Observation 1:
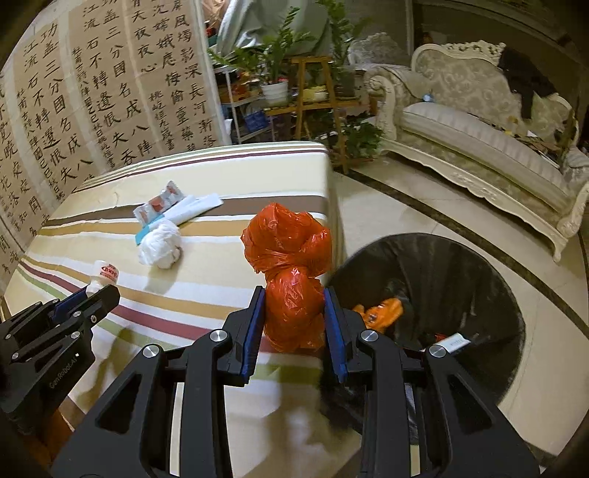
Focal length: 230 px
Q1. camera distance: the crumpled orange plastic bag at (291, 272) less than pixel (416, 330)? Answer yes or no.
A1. Yes

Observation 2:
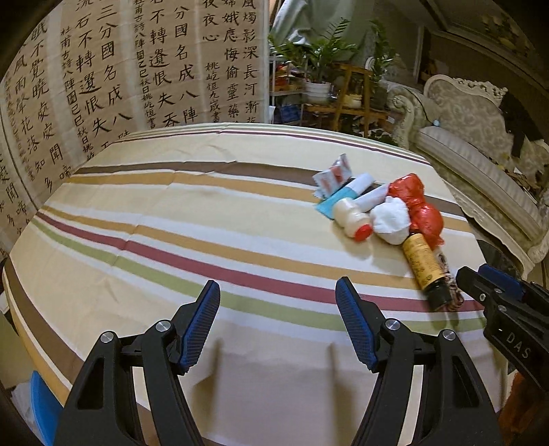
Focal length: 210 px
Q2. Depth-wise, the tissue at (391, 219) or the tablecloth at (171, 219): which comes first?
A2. The tissue

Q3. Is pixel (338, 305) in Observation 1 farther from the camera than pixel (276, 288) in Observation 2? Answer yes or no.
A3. No

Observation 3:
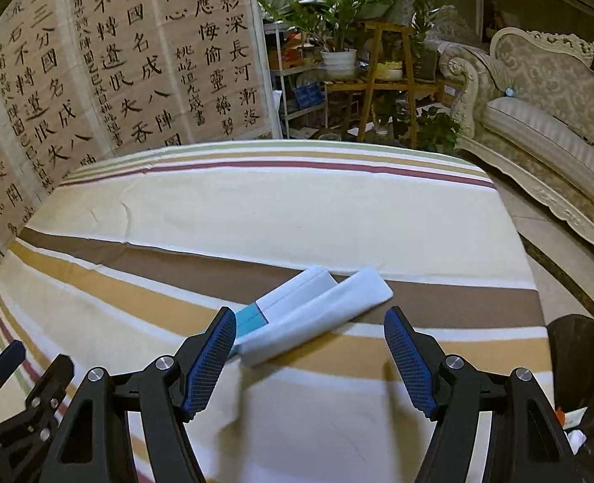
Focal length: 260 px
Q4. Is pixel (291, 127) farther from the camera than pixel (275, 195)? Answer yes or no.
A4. Yes

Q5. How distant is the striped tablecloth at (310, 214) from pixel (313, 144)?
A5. Around 11.9 cm

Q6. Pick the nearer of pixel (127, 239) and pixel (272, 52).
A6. Pixel (127, 239)

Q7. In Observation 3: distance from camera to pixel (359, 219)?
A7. Around 19.2 cm

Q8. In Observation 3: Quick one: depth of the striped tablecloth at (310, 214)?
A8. Around 20.2 cm

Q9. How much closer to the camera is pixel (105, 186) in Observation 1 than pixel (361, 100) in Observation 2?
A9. 63.7 cm

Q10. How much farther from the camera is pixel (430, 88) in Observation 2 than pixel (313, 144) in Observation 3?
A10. 104.1 cm

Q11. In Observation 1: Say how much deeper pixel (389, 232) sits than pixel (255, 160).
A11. Around 71.3 cm

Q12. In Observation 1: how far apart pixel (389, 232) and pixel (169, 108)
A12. Around 120.2 cm

